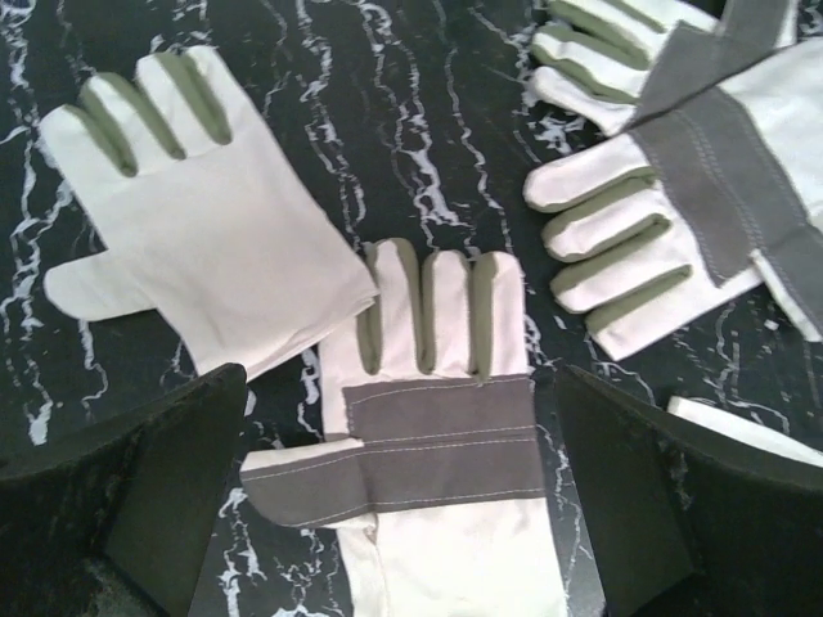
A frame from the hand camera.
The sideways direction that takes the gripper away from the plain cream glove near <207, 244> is right.
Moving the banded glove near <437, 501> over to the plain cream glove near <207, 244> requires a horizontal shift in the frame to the left.
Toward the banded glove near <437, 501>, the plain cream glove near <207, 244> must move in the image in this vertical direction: down.
